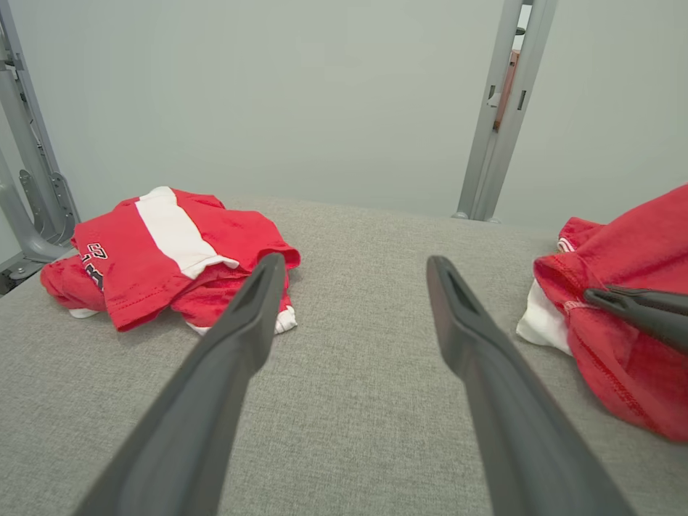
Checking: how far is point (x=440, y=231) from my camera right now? approximately 16.5 inches
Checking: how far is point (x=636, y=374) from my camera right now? approximately 8.8 inches
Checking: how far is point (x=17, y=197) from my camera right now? approximately 31.0 inches
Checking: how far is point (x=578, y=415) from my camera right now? approximately 8.8 inches
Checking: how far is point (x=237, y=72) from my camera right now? approximately 27.0 inches
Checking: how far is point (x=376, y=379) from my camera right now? approximately 9.4 inches
